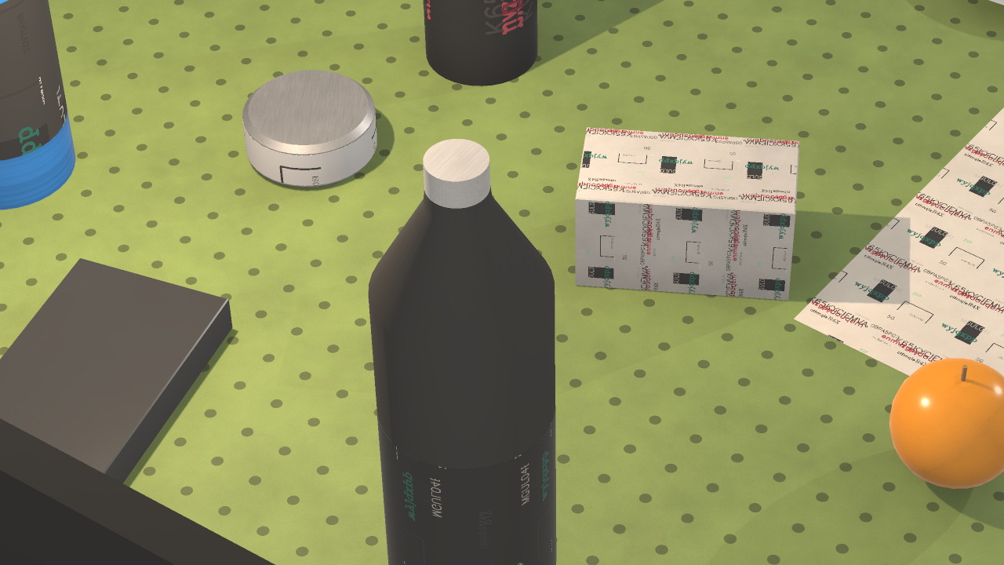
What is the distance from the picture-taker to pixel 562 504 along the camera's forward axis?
1.376m

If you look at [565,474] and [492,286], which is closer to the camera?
[492,286]

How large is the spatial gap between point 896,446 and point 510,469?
27.4cm

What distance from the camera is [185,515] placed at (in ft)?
4.511

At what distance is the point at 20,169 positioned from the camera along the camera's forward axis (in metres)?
1.551

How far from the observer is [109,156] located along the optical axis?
5.266 feet

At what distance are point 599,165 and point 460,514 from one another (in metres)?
0.337

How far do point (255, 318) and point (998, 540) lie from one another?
1.503 feet

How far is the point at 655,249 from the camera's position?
147.8cm

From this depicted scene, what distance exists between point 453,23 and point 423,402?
1.685 feet

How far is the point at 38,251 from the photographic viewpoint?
1539 millimetres

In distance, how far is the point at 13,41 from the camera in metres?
1.491

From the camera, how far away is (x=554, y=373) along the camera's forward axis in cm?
119.4

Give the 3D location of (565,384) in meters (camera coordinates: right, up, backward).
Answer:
(0.037, -0.060, -1.444)

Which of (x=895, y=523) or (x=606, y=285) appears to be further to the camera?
(x=606, y=285)

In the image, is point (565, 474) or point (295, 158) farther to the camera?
point (295, 158)

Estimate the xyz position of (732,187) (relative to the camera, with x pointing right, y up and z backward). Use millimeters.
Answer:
(136, 56, -1463)
